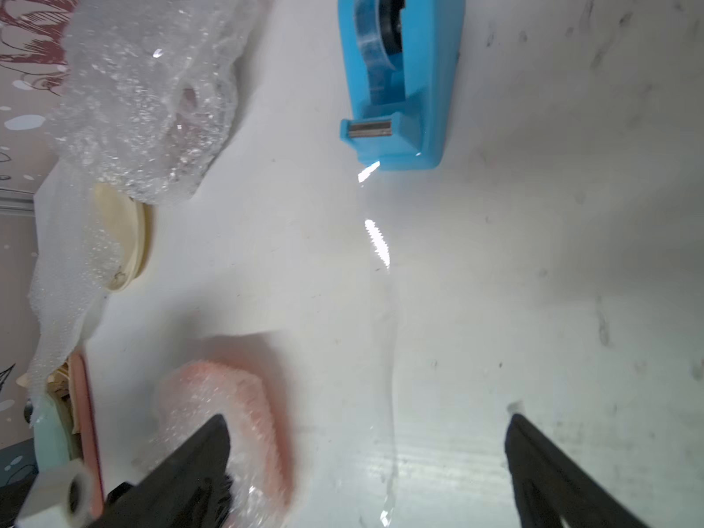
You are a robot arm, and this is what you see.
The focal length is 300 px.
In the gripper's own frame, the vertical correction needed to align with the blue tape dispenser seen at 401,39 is 11.5 cm up.
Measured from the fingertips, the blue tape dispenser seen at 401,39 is 16.4 cm away.
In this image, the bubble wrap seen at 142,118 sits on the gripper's left.
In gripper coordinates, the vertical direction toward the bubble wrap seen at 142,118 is up.
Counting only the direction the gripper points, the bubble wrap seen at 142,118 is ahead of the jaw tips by 20.1 cm.
